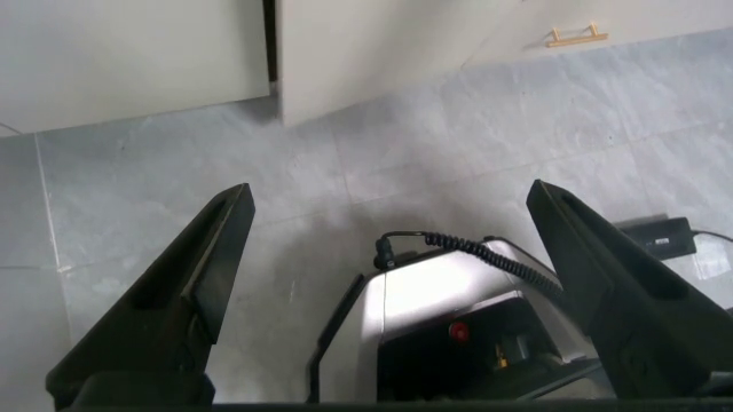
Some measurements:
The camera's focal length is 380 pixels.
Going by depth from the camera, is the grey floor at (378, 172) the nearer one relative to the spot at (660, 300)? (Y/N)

N

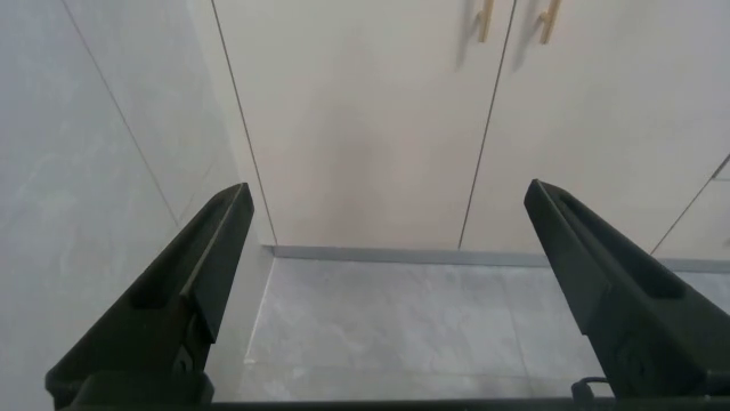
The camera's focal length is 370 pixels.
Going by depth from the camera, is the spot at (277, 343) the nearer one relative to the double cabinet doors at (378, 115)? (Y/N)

N

